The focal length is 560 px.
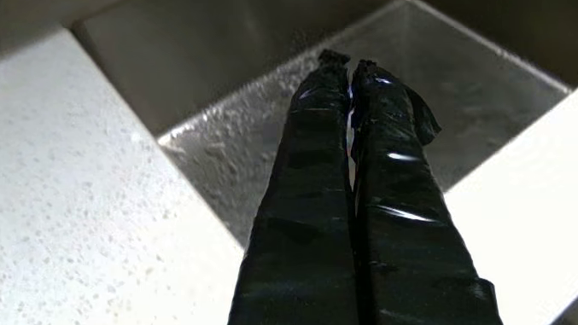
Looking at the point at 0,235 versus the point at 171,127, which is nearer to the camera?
the point at 0,235

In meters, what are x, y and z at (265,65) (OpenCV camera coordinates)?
(-0.033, -0.133, 0.750)

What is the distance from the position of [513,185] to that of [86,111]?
1.084ft

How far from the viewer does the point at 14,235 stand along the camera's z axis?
0.390 meters

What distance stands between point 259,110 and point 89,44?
241mm

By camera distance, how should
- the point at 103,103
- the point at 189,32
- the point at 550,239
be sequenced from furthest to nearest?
the point at 189,32 → the point at 103,103 → the point at 550,239

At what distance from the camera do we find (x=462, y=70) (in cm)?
73.4

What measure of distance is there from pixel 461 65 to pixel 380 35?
0.124 m

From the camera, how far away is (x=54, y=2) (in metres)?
0.560

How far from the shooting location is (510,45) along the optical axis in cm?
73.6

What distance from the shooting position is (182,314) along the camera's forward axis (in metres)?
0.339

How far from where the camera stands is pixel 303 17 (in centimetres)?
74.1

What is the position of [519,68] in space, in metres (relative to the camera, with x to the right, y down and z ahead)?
(0.305, -0.125, 0.727)

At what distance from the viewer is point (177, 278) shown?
1.163 ft

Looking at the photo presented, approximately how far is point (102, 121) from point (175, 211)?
0.115 metres

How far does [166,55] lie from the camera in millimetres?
641
